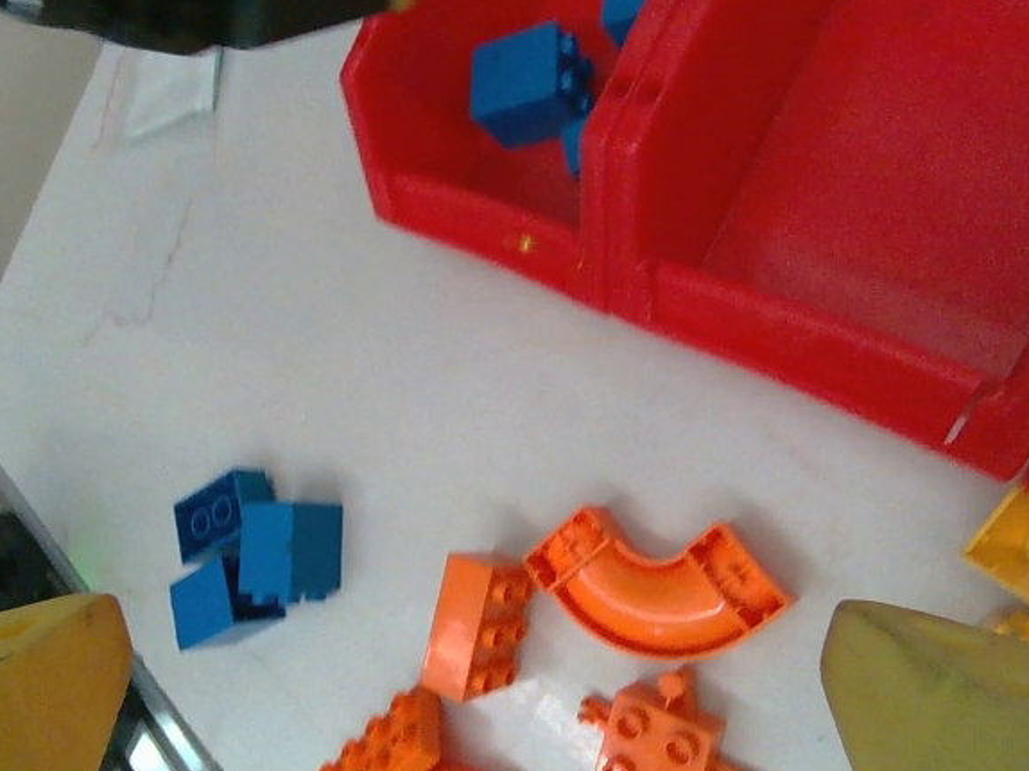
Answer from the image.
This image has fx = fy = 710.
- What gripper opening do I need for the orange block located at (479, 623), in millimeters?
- 33 mm.
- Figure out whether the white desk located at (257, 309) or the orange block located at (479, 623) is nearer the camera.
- The orange block.
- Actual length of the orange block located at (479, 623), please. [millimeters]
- 50 mm.
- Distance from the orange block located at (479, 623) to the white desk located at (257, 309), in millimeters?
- 222 mm.
